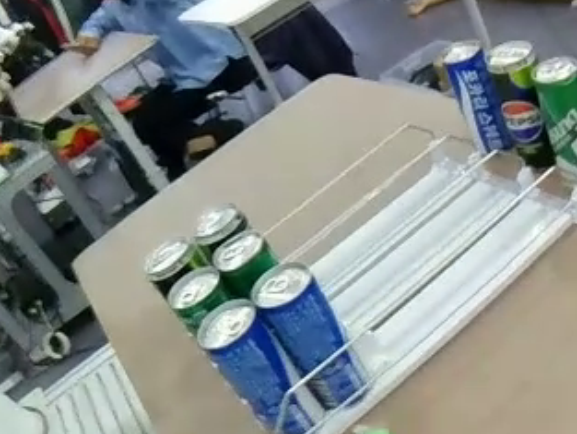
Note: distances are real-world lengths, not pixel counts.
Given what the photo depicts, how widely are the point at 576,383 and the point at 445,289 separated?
7.02 inches

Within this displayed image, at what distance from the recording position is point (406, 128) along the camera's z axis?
938 mm

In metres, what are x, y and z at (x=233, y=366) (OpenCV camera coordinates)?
(-0.042, 0.114, 0.504)

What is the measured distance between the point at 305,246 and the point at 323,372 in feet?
0.96

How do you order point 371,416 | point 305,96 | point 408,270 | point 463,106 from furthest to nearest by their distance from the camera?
point 305,96 > point 463,106 > point 408,270 > point 371,416

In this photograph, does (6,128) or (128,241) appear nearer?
(6,128)

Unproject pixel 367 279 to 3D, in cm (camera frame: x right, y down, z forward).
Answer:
(8.4, 6.5, 70.4)

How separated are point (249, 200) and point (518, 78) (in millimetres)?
458

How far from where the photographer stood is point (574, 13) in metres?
3.06

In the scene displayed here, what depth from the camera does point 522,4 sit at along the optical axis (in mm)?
3403

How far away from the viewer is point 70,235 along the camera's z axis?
3.08m

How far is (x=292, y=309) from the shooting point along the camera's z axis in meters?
0.50

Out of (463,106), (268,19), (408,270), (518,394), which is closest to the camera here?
(518,394)

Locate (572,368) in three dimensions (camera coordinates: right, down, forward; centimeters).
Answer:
(23.2, 11.6, 50.0)

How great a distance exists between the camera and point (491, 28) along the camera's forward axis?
130.44 inches

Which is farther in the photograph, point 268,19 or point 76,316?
point 76,316

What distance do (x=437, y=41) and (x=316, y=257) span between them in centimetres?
289.8

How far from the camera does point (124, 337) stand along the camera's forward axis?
0.84 metres

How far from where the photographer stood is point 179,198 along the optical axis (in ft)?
3.63

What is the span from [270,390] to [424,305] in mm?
192

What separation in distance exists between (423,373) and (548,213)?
219 millimetres

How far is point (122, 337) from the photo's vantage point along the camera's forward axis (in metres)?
0.84

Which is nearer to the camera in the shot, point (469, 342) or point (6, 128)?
point (469, 342)
